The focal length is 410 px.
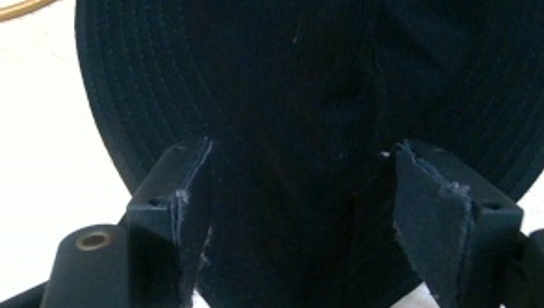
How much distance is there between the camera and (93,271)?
0.200ft

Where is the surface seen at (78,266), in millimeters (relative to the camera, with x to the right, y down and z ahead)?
(-30, 18, 62)

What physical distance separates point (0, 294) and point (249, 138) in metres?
0.121

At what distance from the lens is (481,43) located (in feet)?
0.615

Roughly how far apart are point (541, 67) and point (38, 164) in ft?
0.770

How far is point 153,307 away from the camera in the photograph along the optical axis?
0.249 ft

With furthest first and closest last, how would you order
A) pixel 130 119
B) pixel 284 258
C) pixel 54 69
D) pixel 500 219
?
pixel 54 69, pixel 130 119, pixel 284 258, pixel 500 219

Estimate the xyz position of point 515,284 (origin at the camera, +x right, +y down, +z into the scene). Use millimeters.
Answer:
(42, 23, 71)

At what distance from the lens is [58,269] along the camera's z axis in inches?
2.42

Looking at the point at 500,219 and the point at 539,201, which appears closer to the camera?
the point at 500,219

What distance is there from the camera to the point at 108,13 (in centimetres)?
19.0

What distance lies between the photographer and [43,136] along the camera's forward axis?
0.605 ft

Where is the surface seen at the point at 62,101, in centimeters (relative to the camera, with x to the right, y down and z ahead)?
(-10.0, -2.5, 19.0)

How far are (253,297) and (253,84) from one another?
87mm

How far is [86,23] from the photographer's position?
19.0 cm

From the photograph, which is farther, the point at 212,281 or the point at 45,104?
the point at 45,104

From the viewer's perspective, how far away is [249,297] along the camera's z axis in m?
0.150

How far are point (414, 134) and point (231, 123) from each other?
0.078 meters

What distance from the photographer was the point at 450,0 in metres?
0.190

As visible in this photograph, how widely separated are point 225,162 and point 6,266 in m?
0.103

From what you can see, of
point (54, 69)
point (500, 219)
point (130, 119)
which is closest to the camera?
point (500, 219)

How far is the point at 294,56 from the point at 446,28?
7.3 cm
